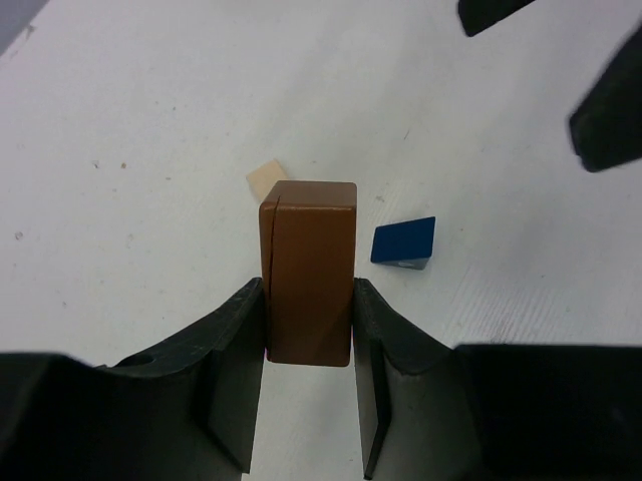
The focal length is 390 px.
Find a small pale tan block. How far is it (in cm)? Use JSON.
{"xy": [268, 174], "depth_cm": 33.9}
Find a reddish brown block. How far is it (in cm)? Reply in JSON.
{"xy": [306, 217], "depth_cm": 12.8}
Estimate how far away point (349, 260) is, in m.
0.133
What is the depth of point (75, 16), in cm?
42.9
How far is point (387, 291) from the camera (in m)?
0.298
